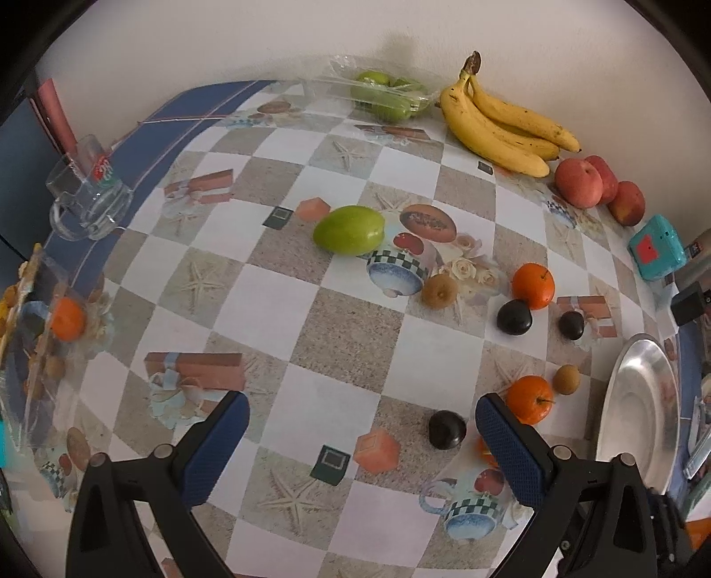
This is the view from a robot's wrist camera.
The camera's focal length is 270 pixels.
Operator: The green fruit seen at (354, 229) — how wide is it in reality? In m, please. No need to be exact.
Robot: Roughly 0.05 metres.
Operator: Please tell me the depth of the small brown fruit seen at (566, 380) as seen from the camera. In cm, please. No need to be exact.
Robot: Depth: 17 centimetres.
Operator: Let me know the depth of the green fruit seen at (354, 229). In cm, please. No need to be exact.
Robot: I'd estimate 19 centimetres.
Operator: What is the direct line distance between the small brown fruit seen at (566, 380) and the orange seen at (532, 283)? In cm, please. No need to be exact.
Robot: roughly 8 centimetres
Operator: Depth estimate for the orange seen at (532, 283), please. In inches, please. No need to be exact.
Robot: 7 inches from the camera.
